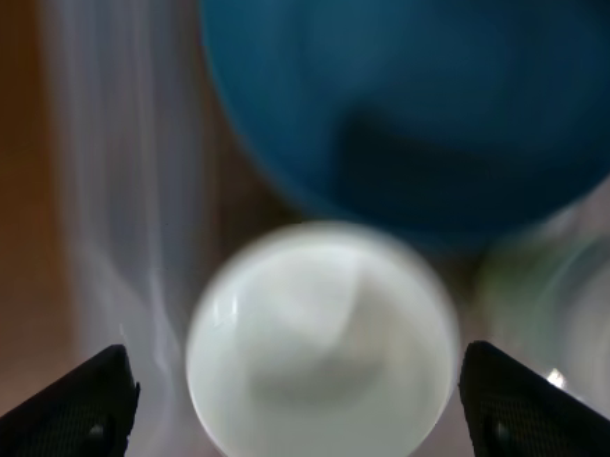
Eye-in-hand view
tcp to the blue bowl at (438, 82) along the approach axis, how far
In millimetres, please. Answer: 173 mm.
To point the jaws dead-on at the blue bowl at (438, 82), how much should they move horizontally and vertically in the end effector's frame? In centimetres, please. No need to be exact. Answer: 7 cm right, 3 cm up.
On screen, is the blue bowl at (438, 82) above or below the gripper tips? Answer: Above.
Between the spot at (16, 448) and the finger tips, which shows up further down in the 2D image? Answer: The spot at (16, 448).
